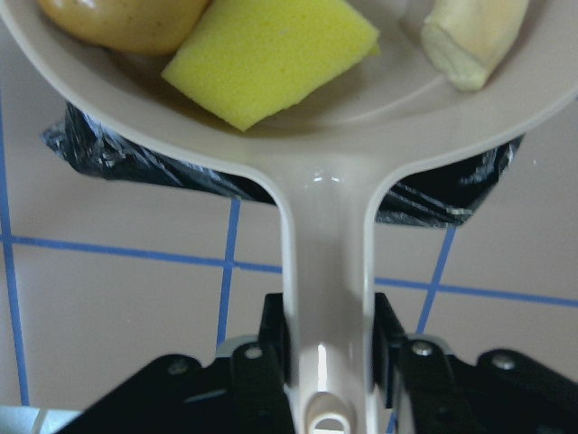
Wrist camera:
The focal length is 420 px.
Operator: How much extra distance from the camera does the spot at pixel column 69, row 218 have compared with the spot at pixel column 292, row 210?
Robot: 29.5 centimeters.
Operator: What's the camera's distance to the spot at pixel column 325, row 200?
Robot: 14.0 centimeters.
Operator: How far back from the lens is the spot at pixel column 562, row 292?
Robot: 48.2 centimeters.
Operator: Which is further off, the spot at pixel column 213, row 381 or the spot at pixel column 344, row 175?
Robot: The spot at pixel column 344, row 175.
Operator: How far is the spot at pixel column 344, row 175 located from the spot at pixel column 213, row 381?
Robot: 7.7 centimeters.
